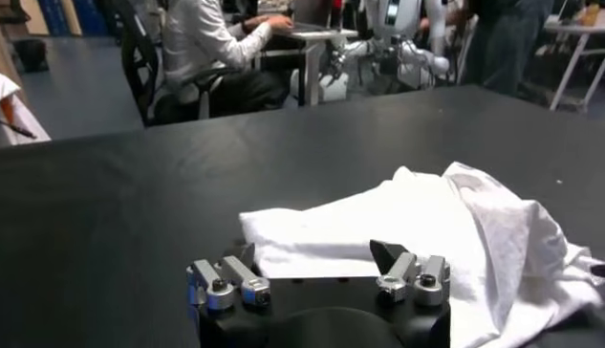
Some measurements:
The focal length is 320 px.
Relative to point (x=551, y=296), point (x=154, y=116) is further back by 1.37 m.
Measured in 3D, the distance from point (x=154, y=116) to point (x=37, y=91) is 2.59 m.
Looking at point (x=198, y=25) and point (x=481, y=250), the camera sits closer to point (x=481, y=250).
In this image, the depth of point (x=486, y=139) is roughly 0.52 m.
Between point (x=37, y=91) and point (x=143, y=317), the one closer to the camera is point (x=143, y=317).
